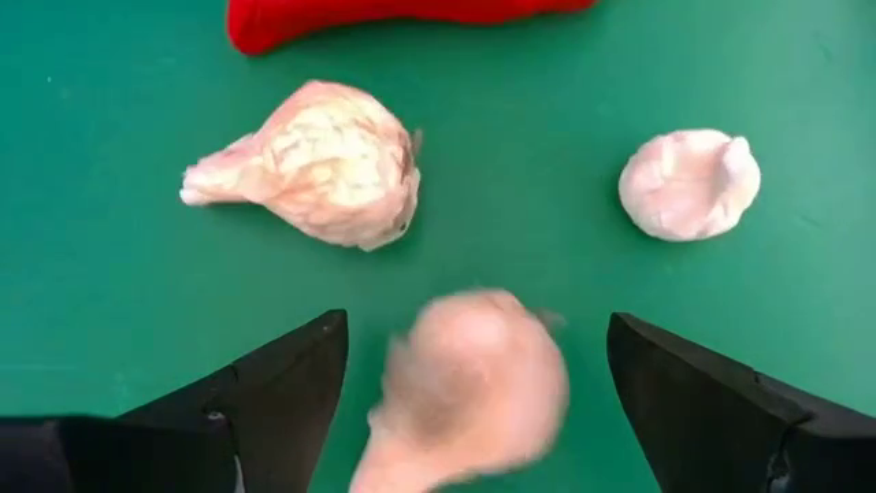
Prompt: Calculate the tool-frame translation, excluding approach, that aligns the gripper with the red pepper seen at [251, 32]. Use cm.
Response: left: 7.3 and up: 7.3

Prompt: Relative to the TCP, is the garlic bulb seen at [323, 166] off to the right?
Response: No

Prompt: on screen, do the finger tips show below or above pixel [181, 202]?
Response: Below

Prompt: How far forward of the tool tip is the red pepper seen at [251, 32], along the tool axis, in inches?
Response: 2.5

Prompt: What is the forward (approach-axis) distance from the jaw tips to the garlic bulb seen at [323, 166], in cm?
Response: 1.1

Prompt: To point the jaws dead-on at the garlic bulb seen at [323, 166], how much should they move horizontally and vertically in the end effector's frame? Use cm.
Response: left: 3.9 and up: 3.8

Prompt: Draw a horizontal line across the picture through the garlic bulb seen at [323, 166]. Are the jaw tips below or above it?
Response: Below

